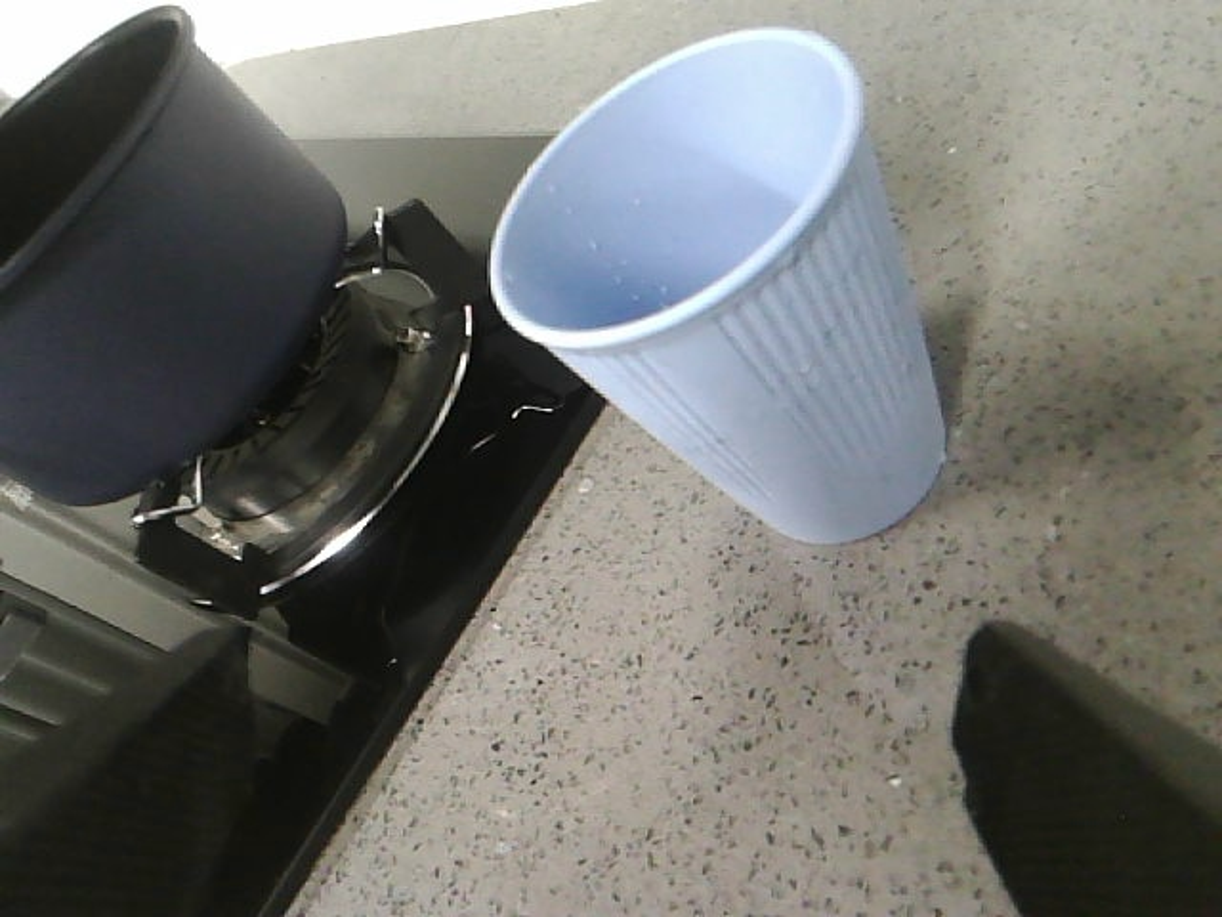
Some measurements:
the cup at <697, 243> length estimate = 110 mm.
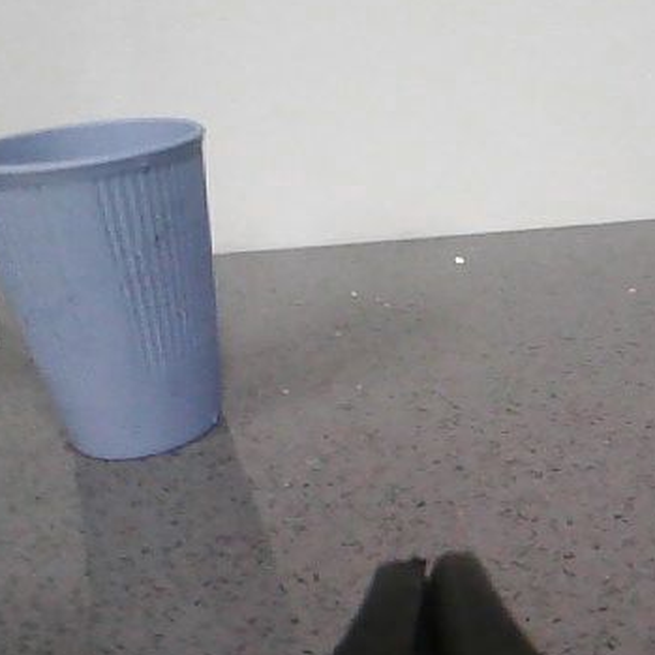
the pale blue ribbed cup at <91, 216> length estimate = 125 mm.
